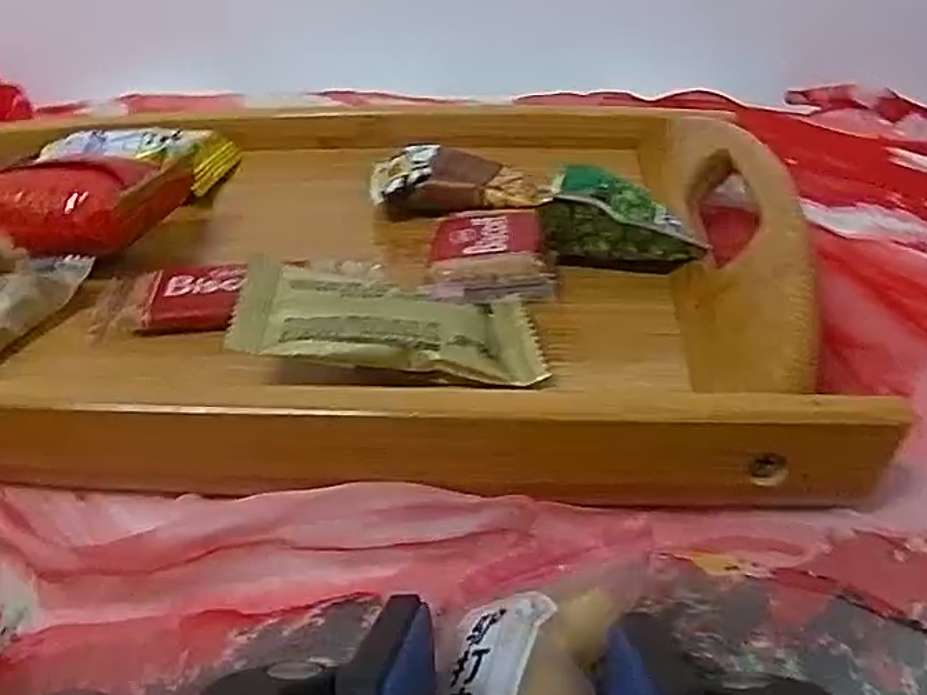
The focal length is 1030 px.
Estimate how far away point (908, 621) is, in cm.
19.5
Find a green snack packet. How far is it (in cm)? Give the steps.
Position in the image: (302, 315)
Edge pixels: (238, 304), (537, 344)
Size in the image = sqrt((537 - 238)^2 + (344 - 304)^2) = 302 px
Physical size: about 7.7 cm
Distance from the camera = focal length * physical size / size in the image = 1030 * 7.7 / 302 = 26.3 cm
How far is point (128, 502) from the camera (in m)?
0.222
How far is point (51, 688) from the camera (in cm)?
18.0
